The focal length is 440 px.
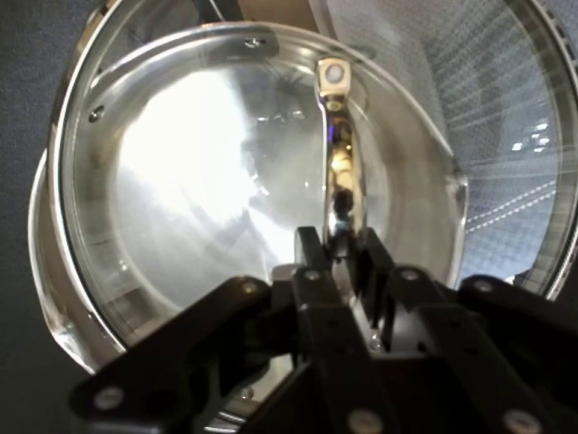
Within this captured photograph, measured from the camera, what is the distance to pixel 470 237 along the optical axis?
37.9 cm

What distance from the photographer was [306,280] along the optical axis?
0.126 meters

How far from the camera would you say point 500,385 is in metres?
0.079

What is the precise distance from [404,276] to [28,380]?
413mm

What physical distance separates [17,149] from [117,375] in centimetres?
33.0

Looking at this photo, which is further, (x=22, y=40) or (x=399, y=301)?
(x=22, y=40)

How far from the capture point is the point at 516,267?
39.0 centimetres

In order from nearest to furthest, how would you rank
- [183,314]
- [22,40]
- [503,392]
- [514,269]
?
[503,392] → [183,314] → [22,40] → [514,269]

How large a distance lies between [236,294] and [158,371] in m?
0.033

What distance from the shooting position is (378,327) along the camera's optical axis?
14.5 centimetres

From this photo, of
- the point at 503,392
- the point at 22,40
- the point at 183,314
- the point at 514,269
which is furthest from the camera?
the point at 514,269

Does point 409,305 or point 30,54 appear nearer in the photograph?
point 409,305

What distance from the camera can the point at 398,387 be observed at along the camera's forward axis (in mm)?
89

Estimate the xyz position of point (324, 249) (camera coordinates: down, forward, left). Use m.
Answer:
(0.012, 0.157, -0.012)

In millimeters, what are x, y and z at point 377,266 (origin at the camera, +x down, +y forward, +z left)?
(16, 145, -28)

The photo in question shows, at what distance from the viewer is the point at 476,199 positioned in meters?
0.370

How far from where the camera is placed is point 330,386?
0.077 metres

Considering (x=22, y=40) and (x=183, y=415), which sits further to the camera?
(x=22, y=40)

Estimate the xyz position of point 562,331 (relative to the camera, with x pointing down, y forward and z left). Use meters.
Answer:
(0.026, 0.107, -0.063)

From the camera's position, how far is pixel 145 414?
0.082 metres

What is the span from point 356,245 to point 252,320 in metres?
0.055
